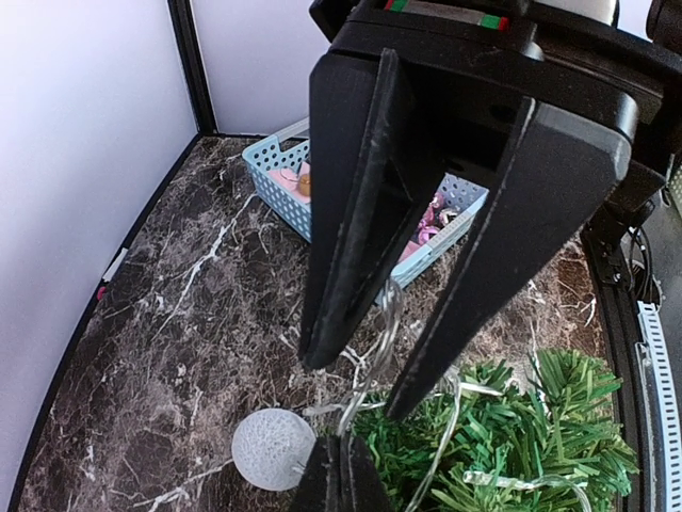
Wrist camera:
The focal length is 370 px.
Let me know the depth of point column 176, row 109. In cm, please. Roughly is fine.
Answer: About 62cm.
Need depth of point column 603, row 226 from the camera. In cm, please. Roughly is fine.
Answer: About 46cm.
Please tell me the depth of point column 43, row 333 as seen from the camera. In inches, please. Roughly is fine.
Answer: About 15in.
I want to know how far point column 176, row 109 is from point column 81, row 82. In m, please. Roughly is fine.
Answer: About 0.25m.
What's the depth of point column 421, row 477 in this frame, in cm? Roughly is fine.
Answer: About 11cm.
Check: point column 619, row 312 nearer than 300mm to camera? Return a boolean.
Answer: False
